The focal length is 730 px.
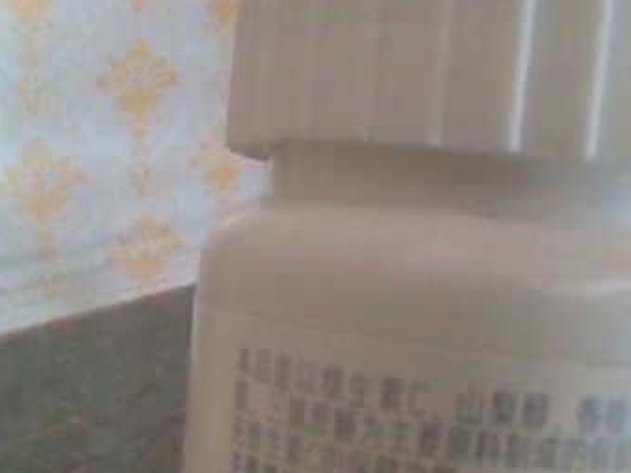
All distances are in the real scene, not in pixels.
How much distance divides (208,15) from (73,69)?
107 millimetres

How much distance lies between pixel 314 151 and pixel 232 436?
0.023 m

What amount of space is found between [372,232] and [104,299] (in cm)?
52.8

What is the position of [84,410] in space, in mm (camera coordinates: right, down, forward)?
(-131, 100, 431)

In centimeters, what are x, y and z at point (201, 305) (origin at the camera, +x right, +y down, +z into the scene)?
(-0.9, 0.6, 6.2)

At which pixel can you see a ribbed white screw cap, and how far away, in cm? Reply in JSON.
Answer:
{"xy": [507, 21], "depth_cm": 5.0}

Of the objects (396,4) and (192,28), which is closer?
(396,4)

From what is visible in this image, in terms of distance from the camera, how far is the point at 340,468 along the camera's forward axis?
0.050m

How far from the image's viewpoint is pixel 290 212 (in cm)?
5.8

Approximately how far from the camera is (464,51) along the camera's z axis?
5.0cm

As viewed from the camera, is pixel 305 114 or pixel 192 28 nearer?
pixel 305 114

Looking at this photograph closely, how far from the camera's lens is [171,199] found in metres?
0.570

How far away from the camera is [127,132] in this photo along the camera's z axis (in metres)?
0.529

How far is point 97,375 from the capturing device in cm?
46.6

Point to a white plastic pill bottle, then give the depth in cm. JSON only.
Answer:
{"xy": [470, 457], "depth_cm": 4.7}

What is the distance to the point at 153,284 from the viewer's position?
580 mm

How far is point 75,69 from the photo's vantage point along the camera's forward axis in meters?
0.491

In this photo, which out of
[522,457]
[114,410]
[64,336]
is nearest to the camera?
[522,457]

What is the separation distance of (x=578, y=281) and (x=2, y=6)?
46.7 centimetres
